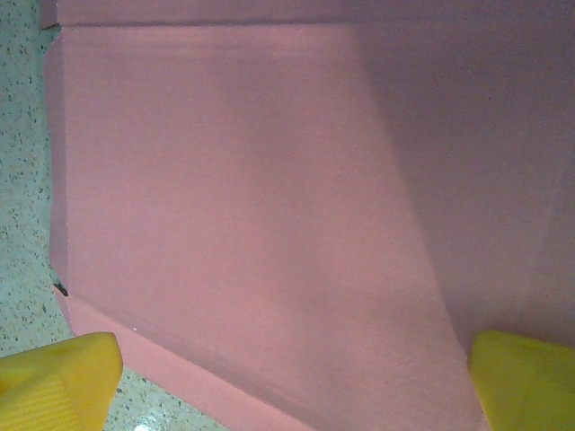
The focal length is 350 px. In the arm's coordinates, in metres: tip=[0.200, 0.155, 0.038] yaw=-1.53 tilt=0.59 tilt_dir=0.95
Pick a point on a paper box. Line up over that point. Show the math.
Paper box: pixel (308, 193)
Where the gripper would land: (333, 314)
Gap right in the image: about -0.008 m
Gap up in the image: about 0.040 m
Image right, in the arm's axes = (cos(yaw), sin(yaw)) = (cos(-1.53), sin(-1.53)) = (0.041, -0.999)
Image up, in the arm's axes = (-sin(yaw), cos(yaw)) = (0.999, 0.041)
Move = gap right * image right + gap up * image up = -0.008 * (0.041, -0.999) + 0.040 * (0.999, 0.041) = (0.040, 0.010) m
Target = tip + move = (0.200, 0.155) + (0.040, 0.010) = (0.240, 0.165) m
Distance to move = sqrt(0.040^2 + 0.010^2) = 0.041 m
Lined up to begin with (within 0.02 m)? 0.041 >= 0.02, so no
